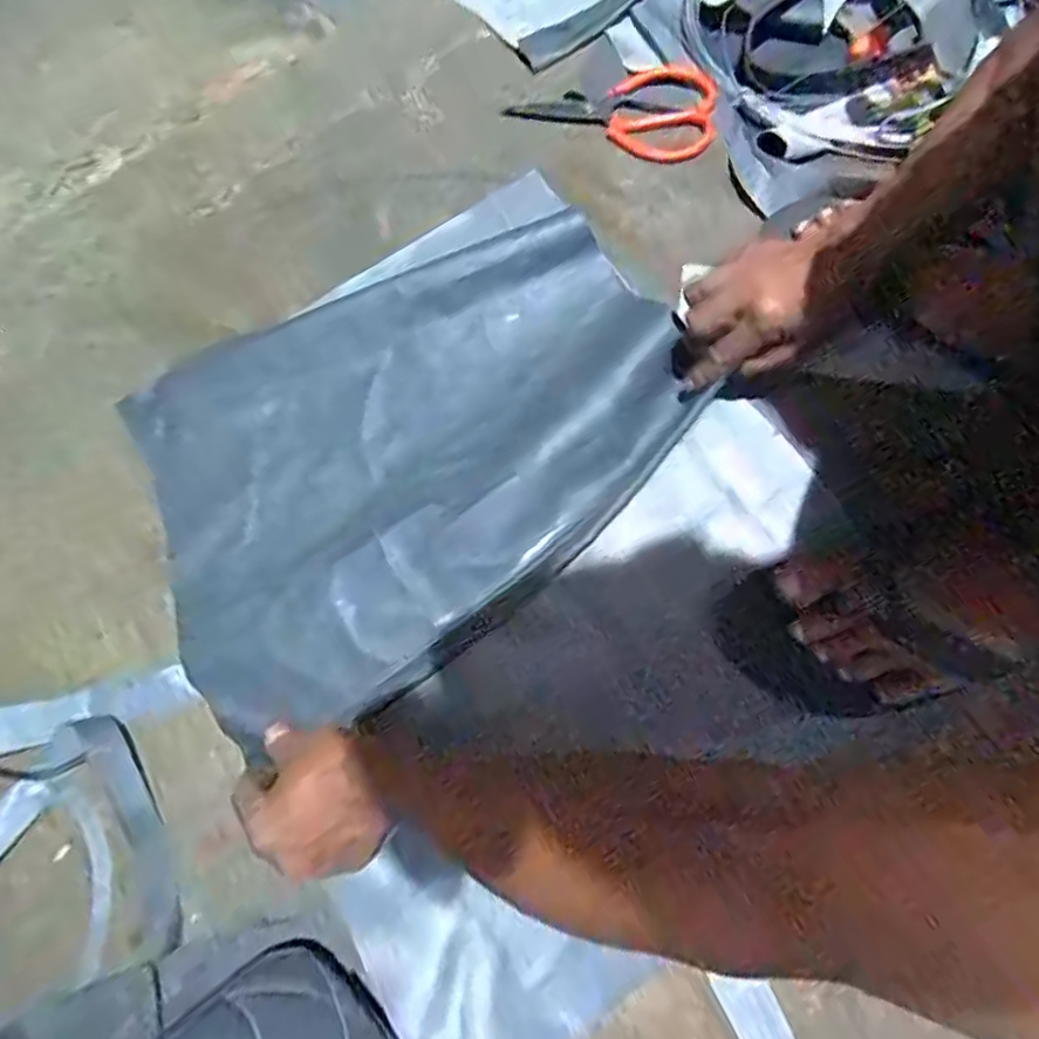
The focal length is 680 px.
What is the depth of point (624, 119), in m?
0.657
